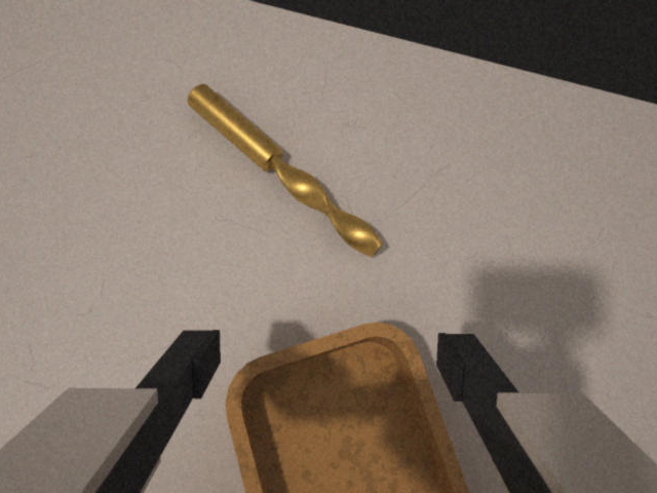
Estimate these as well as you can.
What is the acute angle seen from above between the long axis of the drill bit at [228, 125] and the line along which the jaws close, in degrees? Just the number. 40
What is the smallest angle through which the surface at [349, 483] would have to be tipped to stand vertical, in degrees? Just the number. 90
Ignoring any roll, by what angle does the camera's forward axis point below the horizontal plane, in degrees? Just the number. 71
